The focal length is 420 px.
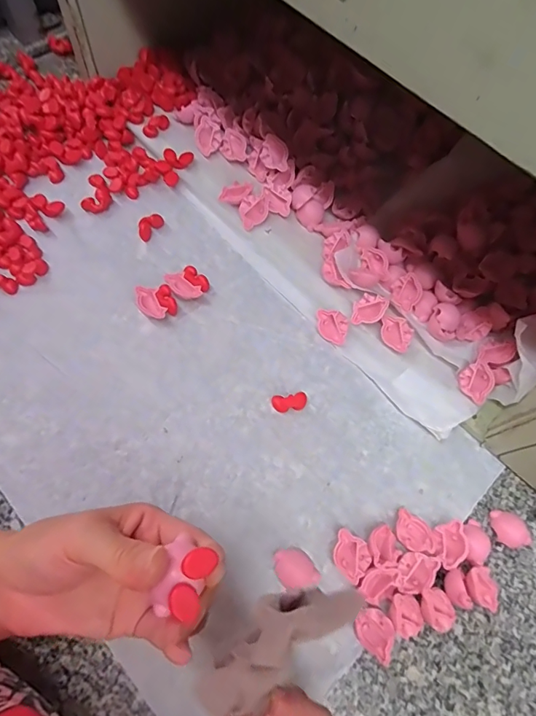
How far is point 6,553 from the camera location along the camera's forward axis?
0.227 meters

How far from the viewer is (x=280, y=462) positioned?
0.367 meters

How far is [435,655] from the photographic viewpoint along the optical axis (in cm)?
32.7

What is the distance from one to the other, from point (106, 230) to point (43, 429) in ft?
0.686

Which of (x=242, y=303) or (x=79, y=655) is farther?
(x=242, y=303)

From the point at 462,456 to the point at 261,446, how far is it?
18.5 centimetres

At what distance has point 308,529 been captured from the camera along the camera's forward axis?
35.0 centimetres

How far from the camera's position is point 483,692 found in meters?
0.321

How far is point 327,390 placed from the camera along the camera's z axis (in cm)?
39.6

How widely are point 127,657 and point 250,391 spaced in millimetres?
220

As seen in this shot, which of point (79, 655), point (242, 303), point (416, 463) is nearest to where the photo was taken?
point (79, 655)

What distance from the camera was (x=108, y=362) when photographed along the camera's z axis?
1.252 feet

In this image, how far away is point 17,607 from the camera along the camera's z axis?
0.214 meters

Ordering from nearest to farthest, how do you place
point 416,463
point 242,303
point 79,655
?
point 79,655, point 416,463, point 242,303

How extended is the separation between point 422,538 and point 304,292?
0.246 meters

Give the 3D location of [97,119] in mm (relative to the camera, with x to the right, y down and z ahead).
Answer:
(-184, -257, 458)

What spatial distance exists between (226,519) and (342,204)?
0.330m

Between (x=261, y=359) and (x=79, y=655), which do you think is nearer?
(x=79, y=655)

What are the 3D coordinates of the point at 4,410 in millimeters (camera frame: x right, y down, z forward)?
(-223, 45, 357)

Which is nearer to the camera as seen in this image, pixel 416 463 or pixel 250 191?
pixel 416 463

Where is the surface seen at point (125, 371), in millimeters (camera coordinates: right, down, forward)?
(-128, 12, 382)

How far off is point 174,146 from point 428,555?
18.89 inches

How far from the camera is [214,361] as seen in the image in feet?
1.298
